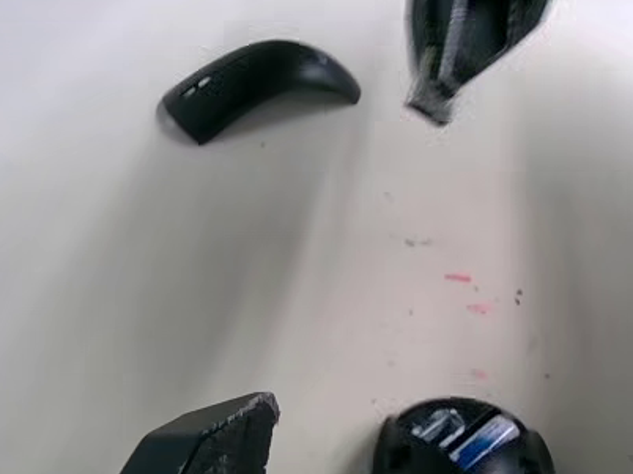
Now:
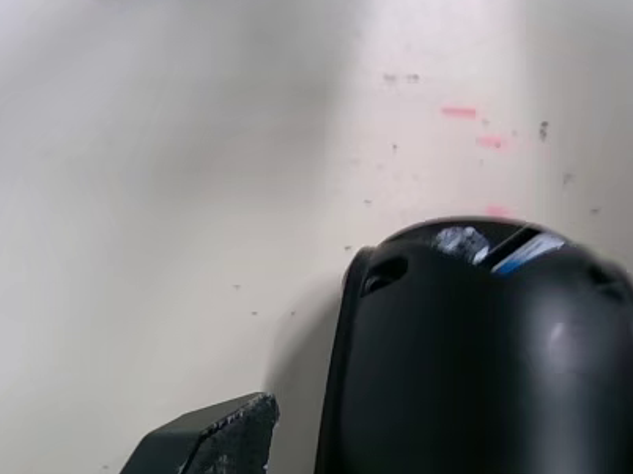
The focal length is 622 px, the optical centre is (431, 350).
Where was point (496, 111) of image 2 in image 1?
[486, 279]
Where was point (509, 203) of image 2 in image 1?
[487, 368]
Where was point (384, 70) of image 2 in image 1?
[406, 234]
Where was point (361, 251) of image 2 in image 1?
[384, 423]
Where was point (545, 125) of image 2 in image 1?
[520, 293]
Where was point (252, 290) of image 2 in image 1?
[309, 432]
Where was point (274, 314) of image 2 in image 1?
[324, 451]
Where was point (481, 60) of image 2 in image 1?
[478, 227]
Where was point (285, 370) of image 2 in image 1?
out of view
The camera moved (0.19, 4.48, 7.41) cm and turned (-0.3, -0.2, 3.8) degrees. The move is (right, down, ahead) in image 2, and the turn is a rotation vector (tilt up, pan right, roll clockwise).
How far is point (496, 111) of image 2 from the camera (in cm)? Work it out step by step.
Same point in image 1: (486, 279)
Lens distortion: small
Corrected for the turn = (486, 279) rotated by (0.3, 0.2, -3.8) degrees = (483, 272)
Shift in y = 272 - 111 = 161 px
Pixels from centre = 272 - 350 = -78 px
Depth = (focal length · move down - pixels from centre · move ahead) / shift = (622 · 4.48 - (-78) · 7.41) / 161 = (2786.56 - (-577.98)) / 161 = 3364.54 / 161 = 20.9 cm
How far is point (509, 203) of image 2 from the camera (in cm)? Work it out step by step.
Same point in image 1: (487, 368)
Lens distortion: small
Corrected for the turn = (487, 368) rotated by (0.3, 0.2, -3.8) degrees = (490, 361)
Shift in y = 361 - 203 = 158 px
Pixels from centre = 361 - 350 = 11 px
Depth = (focal length · move down - pixels from centre · move ahead) / shift = (622 · 4.48 - 11 · 7.41) / 158 = (2786.56 - 81.51) / 158 = 2705.05 / 158 = 17.1 cm
